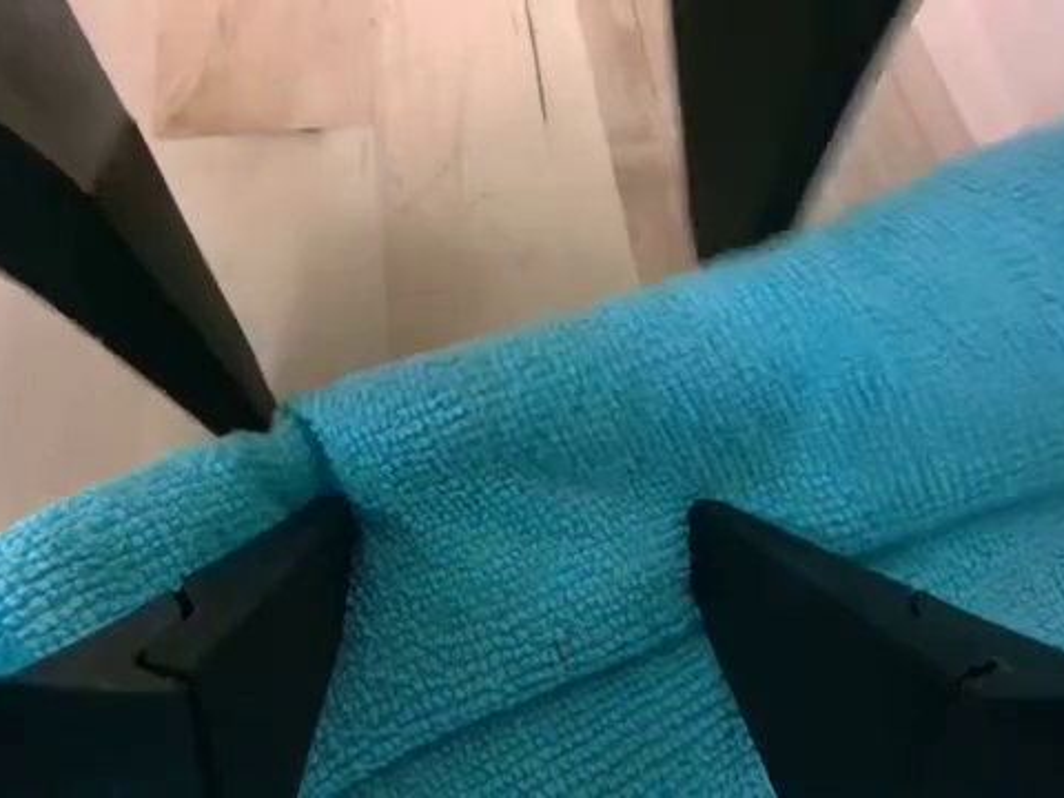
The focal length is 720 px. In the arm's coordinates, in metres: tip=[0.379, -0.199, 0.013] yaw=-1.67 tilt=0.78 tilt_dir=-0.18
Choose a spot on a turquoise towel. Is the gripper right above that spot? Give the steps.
Turquoise towel: pixel (885, 384)
Where the gripper would land: (522, 531)
Gap right in the picture ≈ 0.058 m
Gap up in the picture ≈ 0.023 m
Picture right, in the arm's axes = (cos(yaw), sin(yaw)) = (cos(-1.67), sin(-1.67)) = (-0.099, -0.995)
Picture up, in the arm's axes = (-sin(yaw), cos(yaw)) = (0.995, -0.099)
Move = gap right × picture right + gap up × picture up = 0.058 × (-0.099, -0.995) + 0.023 × (0.995, -0.099) = (0.017, -0.060) m
Goal = tip + move = (0.379, -0.199) + (0.017, -0.060) = (0.396, -0.259) m
Length of the move = √(0.017² + (-0.060)²) = 0.062 m
Lined up (within 0.02 m)? 0.062 ≥ 0.02, so no
